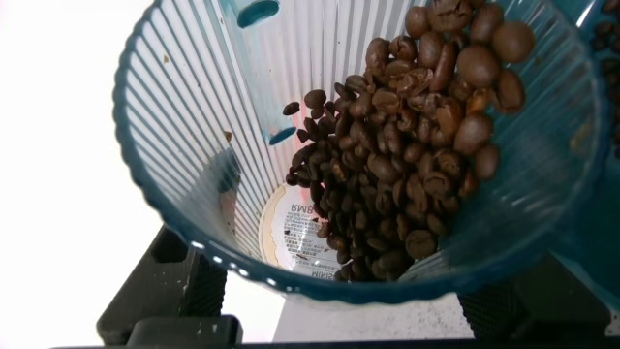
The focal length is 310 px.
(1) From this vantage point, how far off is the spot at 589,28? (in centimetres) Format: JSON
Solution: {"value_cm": 17.1}
